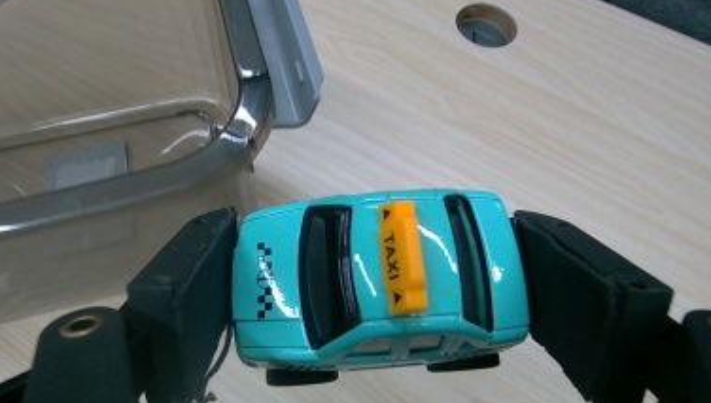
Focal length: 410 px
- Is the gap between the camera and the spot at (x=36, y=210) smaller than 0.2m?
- yes
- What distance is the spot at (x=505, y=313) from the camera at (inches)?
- It's roughly 2.9in from the lens.
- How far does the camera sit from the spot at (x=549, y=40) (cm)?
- The spot at (x=549, y=40) sits about 33.8cm away.
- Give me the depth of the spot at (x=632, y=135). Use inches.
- Looks like 12.0in.
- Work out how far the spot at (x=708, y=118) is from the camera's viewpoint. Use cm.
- Close to 31.7cm.
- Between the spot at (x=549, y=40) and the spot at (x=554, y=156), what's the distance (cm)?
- Approximately 10.9cm.
